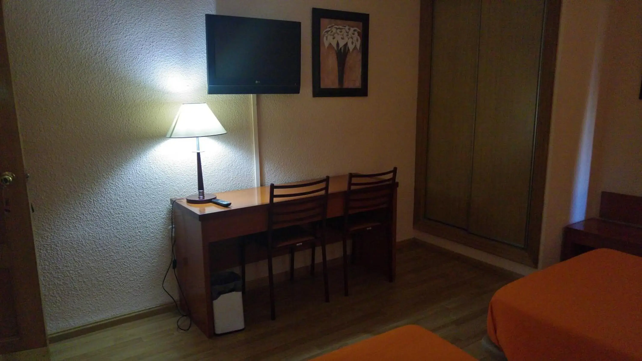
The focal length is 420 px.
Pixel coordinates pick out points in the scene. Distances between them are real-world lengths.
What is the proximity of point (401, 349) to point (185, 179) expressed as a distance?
1928 mm

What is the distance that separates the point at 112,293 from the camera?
2.75m

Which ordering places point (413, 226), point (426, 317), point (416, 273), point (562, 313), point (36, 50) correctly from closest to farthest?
point (562, 313) < point (36, 50) < point (426, 317) < point (416, 273) < point (413, 226)

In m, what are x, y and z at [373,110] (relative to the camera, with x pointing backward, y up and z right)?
(-3.78, 0.62, 0.46)

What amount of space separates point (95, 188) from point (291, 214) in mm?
1228

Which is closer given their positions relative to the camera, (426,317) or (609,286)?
(609,286)

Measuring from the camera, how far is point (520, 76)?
320cm

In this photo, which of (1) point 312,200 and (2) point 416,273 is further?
(2) point 416,273

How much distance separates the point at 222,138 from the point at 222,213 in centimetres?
70

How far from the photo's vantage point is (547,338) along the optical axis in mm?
1737

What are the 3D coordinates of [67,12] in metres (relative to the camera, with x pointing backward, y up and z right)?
(-2.43, 0.96, -1.45)

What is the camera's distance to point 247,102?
3.09 metres

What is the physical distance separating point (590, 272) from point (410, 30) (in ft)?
8.48

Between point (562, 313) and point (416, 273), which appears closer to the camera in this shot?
point (562, 313)

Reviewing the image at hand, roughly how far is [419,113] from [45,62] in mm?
2984

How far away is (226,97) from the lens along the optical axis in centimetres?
300

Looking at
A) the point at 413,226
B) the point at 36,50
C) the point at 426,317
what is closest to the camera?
the point at 36,50

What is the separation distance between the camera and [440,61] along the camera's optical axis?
151 inches

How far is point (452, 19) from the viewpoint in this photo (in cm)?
367

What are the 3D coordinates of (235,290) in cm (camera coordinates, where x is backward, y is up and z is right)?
(-270, -70, -54)

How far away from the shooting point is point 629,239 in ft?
9.45

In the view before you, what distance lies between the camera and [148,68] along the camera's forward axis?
2.70 metres

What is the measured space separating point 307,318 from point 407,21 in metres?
2.73
